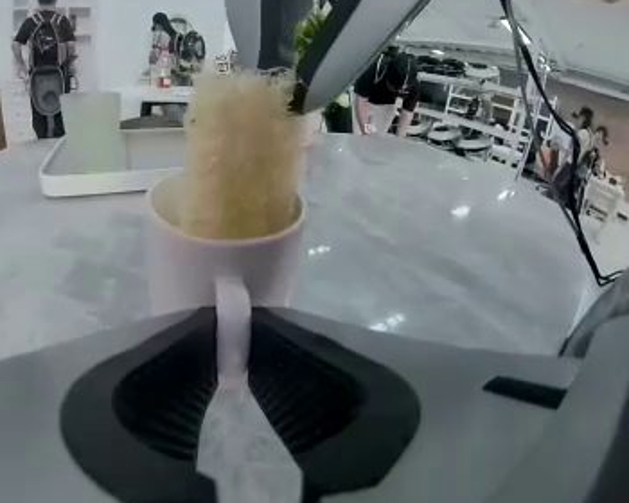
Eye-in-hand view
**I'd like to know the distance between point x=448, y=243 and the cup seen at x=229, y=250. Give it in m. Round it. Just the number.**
0.30

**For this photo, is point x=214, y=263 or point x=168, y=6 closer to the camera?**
point x=214, y=263

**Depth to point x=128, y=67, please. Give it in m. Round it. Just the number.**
2.01

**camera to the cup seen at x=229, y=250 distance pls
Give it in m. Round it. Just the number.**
0.11

